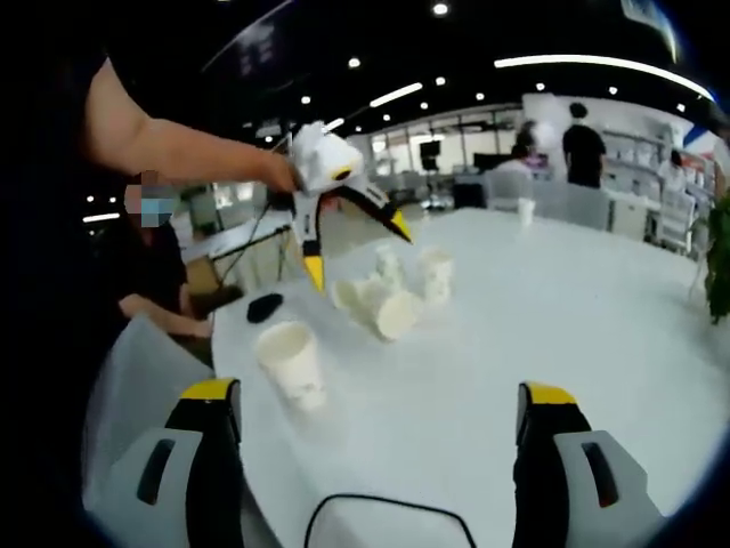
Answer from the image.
Input: How far back from the lens is the single paper cup located at (291,363)? Answer in centimetres.
Output: 21.5 centimeters.
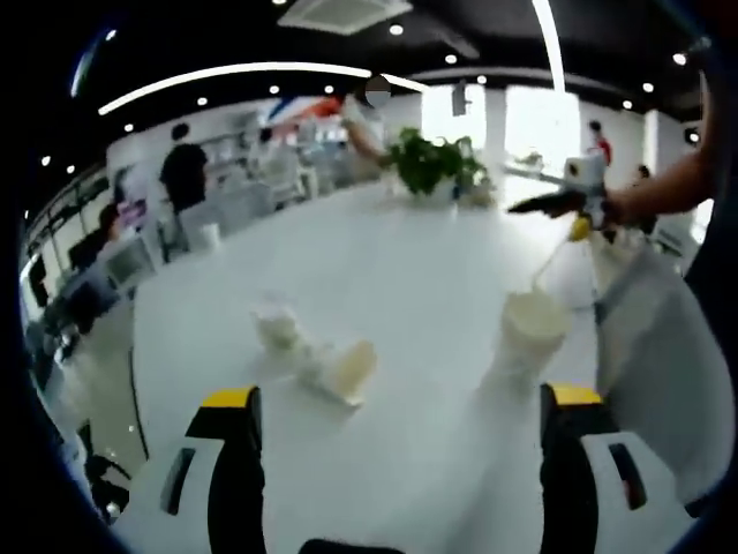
Input: How far back from the lens is the white table located at (381,248)? Answer in centimetres.
Output: 59.0 centimeters.
